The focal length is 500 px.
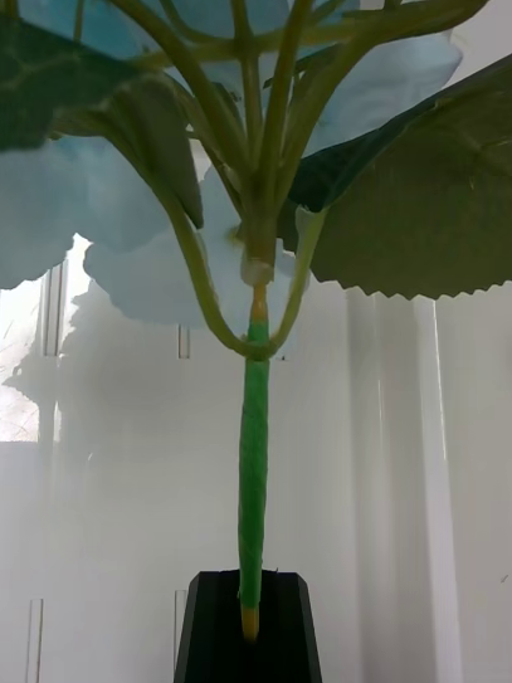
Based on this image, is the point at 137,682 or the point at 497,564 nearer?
the point at 137,682

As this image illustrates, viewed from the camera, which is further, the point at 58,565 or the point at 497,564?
the point at 497,564

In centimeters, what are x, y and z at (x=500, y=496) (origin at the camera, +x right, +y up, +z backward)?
(13.2, -8.4, -26.7)

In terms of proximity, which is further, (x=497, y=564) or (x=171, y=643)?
(x=497, y=564)

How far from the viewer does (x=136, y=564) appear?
0.219 m

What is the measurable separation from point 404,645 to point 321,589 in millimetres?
53

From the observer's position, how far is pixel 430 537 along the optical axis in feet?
0.742

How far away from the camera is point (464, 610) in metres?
0.252

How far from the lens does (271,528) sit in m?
0.236

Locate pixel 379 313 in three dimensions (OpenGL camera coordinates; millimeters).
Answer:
(67, 15, -269)

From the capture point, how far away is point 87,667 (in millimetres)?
207

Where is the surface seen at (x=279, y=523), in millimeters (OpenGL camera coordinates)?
(11, -87, -236)

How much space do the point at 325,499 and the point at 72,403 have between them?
12.9 centimetres

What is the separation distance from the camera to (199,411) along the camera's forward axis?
23.5cm

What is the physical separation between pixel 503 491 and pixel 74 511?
8.70 inches

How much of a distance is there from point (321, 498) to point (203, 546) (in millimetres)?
61

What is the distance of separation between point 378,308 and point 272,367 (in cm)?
6.9

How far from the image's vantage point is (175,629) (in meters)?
0.217

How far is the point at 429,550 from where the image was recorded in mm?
226

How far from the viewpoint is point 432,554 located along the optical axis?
22.5cm

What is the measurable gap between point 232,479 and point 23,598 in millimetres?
101
